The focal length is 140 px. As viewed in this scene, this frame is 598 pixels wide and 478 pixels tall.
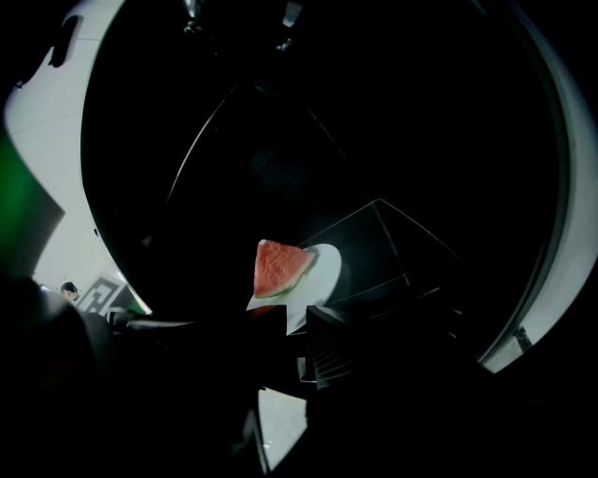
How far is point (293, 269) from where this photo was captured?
185 mm
